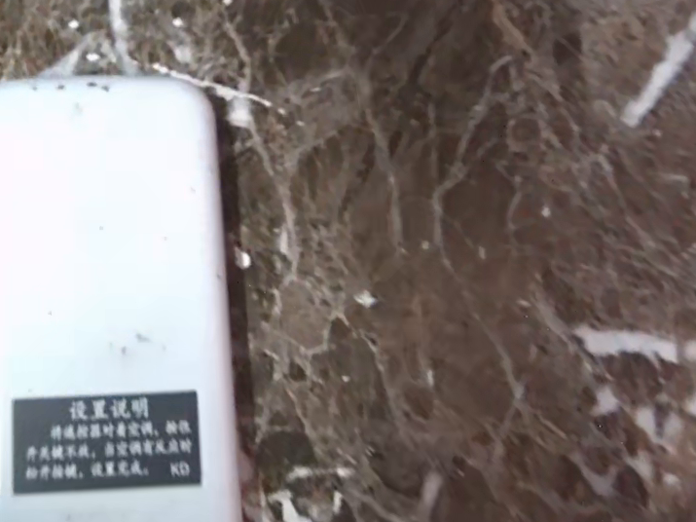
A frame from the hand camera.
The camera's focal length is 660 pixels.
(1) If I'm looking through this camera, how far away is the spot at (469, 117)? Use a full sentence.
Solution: The distance between the lens and the spot at (469, 117) is 18.5 cm.
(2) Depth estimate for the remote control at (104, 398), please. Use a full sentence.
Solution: From where the picture was taken, the remote control at (104, 398) is about 12.5 cm away.
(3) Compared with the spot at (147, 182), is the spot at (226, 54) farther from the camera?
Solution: Yes.
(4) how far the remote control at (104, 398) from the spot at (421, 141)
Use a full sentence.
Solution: The direct distance between the remote control at (104, 398) and the spot at (421, 141) works out to 10.0 cm.
